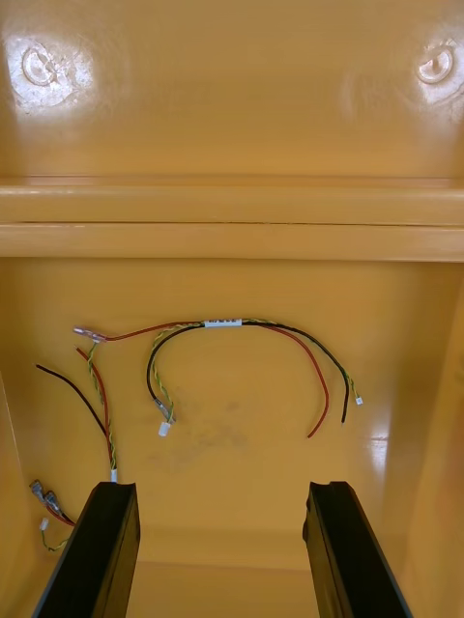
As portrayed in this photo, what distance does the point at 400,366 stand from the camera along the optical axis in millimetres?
252

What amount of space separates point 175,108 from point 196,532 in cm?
30.6

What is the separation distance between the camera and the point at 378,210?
0.158m

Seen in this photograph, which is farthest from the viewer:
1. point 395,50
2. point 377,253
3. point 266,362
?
point 266,362

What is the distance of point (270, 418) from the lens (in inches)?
10.57

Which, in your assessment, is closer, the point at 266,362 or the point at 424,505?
the point at 266,362

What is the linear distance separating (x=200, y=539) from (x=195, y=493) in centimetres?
4.7

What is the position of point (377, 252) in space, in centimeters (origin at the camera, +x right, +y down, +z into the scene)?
(6.6, -2.4, 16.4)

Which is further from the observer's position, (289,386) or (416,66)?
(289,386)

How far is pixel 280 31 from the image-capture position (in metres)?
0.194

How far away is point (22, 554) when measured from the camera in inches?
11.90

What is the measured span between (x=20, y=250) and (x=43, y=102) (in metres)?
0.098

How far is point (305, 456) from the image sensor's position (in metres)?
0.278

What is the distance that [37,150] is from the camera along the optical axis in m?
0.218

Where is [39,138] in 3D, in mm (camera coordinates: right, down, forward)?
(-106, -97, 216)

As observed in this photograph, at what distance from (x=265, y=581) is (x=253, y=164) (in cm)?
32.0

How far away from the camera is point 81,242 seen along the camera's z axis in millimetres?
168

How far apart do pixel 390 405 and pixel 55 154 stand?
0.875 feet

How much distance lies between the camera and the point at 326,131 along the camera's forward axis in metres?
0.209

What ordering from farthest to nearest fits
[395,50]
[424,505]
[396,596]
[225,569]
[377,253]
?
1. [225,569]
2. [424,505]
3. [395,50]
4. [377,253]
5. [396,596]

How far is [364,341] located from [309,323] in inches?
1.51

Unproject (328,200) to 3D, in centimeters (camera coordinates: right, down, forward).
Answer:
(4.3, -4.5, 15.8)

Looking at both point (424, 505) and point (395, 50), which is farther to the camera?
point (424, 505)
